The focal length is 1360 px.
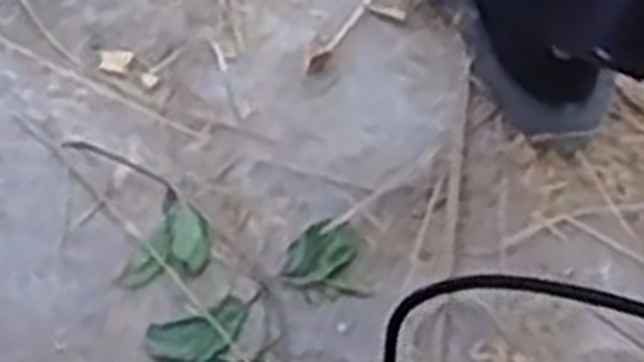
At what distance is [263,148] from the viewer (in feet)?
3.36

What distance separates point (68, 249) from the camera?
1.00 m

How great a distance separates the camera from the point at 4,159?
3.362 ft

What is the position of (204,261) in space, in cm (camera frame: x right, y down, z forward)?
(-8.6, 5.9, 100.1)

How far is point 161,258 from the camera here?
3.286ft

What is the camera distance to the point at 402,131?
104.2 cm

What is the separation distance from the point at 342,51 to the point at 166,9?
0.466 ft

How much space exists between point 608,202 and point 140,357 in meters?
0.36

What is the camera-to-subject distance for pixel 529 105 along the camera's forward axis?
1.03 metres

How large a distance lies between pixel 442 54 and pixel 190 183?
22.4 cm

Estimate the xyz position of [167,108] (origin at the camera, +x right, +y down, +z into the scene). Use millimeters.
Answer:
(-117, -55, 1033)

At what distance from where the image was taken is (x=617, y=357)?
991 millimetres

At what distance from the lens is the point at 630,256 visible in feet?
3.32

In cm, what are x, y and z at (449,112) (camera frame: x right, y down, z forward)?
(9.9, -5.3, 104.7)

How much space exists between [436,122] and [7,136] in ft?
1.07

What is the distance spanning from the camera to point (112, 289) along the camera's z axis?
98.9 cm

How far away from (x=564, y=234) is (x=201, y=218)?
0.27 meters

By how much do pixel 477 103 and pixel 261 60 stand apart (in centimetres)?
17.0
